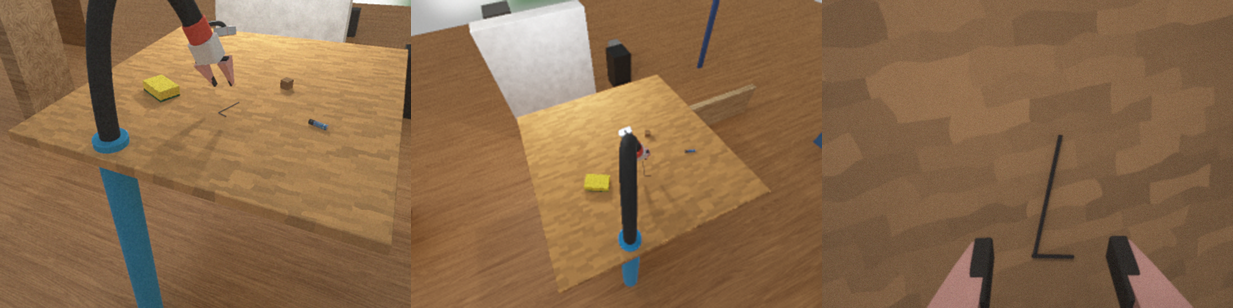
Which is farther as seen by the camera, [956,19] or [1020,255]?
[1020,255]

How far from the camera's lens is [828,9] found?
13.6 centimetres

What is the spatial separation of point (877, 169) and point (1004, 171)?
2.73 inches

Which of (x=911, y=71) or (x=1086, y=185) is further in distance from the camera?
(x=1086, y=185)

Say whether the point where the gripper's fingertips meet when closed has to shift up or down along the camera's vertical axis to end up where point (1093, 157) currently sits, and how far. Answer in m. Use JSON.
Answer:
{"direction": "up", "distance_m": 0.038}

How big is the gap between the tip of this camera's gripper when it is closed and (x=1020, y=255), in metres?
0.08

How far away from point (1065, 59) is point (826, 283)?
18.5cm

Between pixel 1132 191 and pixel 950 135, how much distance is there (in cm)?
13.0

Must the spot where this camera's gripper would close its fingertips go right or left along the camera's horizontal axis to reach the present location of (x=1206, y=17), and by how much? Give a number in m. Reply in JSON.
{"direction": "right", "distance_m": 0.105}

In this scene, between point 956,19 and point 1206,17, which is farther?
point 1206,17

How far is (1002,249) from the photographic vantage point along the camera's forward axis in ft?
0.62

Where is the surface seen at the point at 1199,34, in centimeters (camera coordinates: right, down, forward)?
(11.1, -7.8, 19.1)

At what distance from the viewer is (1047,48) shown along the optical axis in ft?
0.55

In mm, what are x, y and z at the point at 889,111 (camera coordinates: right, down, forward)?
(-71, -22, 153)

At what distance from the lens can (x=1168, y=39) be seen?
0.19 meters

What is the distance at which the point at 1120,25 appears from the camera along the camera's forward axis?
0.576 feet

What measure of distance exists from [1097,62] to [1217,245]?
18.5cm

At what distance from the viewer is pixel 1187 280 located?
244 millimetres

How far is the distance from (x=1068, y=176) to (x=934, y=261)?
0.324 ft

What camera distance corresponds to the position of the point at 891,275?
17.5cm

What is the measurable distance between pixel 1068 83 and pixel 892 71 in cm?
9.6

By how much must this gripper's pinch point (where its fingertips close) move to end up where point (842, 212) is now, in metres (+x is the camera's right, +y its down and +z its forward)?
(-0.109, -0.008, 0.034)

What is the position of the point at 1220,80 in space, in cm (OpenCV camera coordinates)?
(13.4, -5.1, 20.5)

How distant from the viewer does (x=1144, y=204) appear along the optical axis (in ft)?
0.70

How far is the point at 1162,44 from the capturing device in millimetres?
186
